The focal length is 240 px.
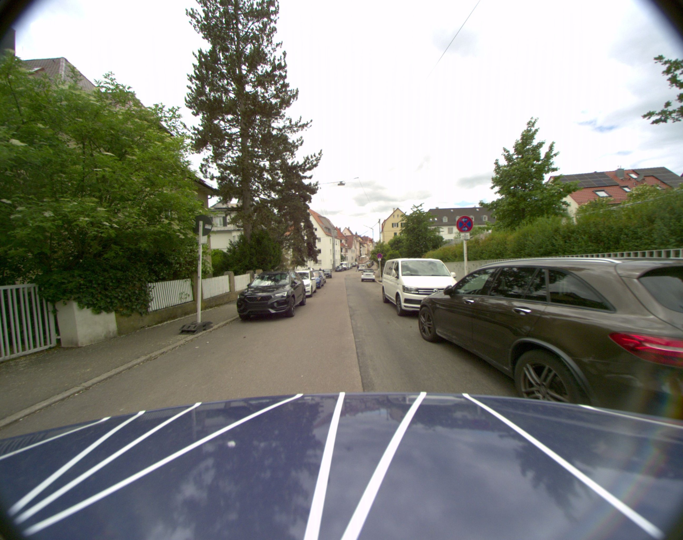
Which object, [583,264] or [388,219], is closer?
[583,264]

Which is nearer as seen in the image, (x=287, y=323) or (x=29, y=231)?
(x=29, y=231)

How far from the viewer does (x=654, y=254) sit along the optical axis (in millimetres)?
4592

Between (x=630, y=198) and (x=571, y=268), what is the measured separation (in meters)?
30.2

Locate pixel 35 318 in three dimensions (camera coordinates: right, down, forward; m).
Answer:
(-6.07, 0.90, 4.73)

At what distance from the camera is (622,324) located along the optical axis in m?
1.75

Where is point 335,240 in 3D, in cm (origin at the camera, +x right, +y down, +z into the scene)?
(-212, -938, 6918)

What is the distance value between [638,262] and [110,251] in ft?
40.8

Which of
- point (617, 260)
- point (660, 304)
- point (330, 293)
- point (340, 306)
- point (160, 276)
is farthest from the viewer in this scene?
point (330, 293)

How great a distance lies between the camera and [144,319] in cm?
670

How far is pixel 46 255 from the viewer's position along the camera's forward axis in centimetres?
498

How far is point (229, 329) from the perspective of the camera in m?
7.48

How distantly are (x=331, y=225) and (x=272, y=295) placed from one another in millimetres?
60405

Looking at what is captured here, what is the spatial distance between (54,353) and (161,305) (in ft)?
8.63

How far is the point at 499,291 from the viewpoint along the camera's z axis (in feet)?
9.97

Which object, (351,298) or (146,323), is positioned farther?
(351,298)

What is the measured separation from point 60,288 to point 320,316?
21.1ft

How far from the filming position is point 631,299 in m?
1.83

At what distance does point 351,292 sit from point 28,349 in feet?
44.8

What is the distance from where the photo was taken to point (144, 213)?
6.51 m

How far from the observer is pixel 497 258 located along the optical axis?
30.8ft

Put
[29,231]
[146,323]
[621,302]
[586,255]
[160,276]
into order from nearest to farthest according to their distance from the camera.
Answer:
[621,302] < [29,231] < [586,255] < [146,323] < [160,276]

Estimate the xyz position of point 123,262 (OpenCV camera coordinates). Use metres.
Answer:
(-6.40, -0.30, 6.99)
